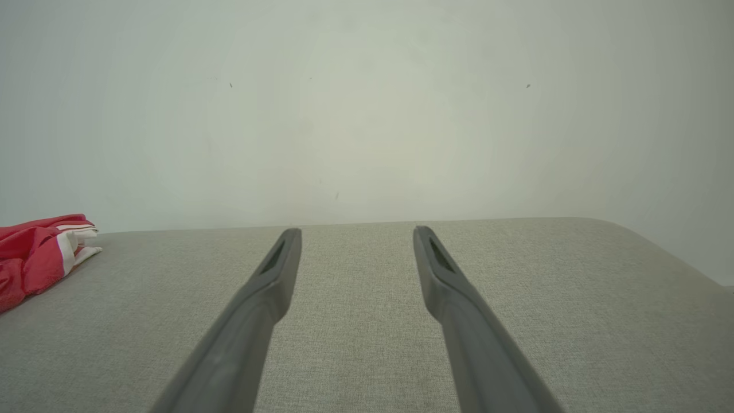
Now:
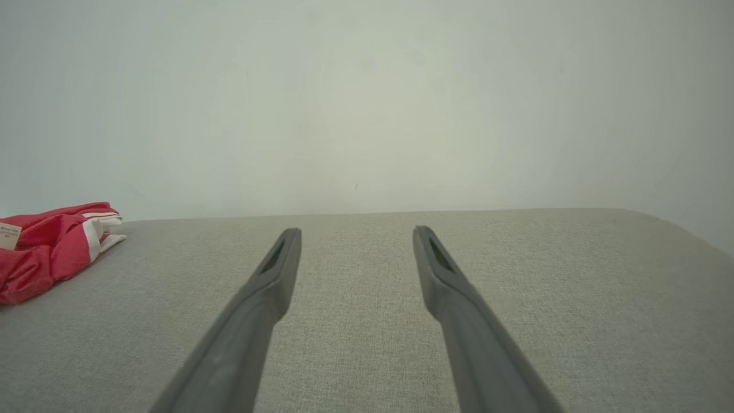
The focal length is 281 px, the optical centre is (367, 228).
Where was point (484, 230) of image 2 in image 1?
[455, 239]
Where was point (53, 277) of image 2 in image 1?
[24, 291]
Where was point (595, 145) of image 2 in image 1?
[561, 158]
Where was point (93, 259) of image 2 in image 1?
[66, 272]
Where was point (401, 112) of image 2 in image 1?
[379, 126]
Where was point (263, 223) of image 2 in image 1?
[242, 235]
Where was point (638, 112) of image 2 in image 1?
[599, 127]
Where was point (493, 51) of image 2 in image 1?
[464, 70]
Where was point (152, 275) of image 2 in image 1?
[127, 288]
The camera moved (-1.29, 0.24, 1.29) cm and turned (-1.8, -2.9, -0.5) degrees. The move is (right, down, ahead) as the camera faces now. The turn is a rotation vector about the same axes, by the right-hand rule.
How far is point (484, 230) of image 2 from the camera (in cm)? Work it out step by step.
Match in image 1: (455, 239)
Lens distortion: small
With the camera's turn undone = (455, 239) rotated by (1.8, 2.9, 0.5) degrees = (471, 231)
Disparity in x = 471 - 484 = -13 px
Pixels from centre = 471 - 367 = 104 px
Depth = (focal length · move right - pixels from centre · move ahead) / disparity = (281 · (-1.29) - 104 · 1.29) / (-13) = (-362.49 - 134.16) / (-13) = -496.65 / (-13) = 38.2 cm
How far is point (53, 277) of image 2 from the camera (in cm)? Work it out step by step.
Match in image 1: (24, 291)
Lens distortion: too large to triangulate
Estimated depth ≈ 35.0 cm
